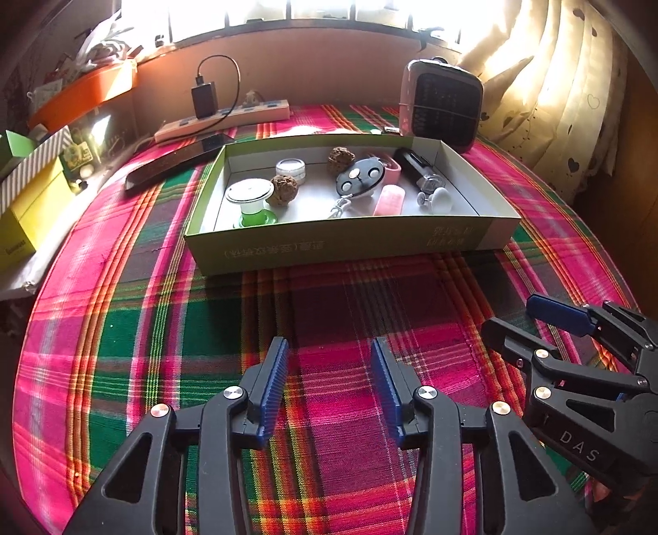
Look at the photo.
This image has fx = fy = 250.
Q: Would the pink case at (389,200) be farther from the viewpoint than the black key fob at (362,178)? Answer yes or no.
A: no
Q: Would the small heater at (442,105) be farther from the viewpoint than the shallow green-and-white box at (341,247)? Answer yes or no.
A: yes
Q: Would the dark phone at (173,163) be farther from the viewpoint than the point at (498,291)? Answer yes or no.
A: yes
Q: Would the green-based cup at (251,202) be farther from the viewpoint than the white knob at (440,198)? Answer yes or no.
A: no
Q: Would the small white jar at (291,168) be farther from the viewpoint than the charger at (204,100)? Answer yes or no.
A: no
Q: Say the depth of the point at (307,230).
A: The point at (307,230) sits about 13.9 cm away.
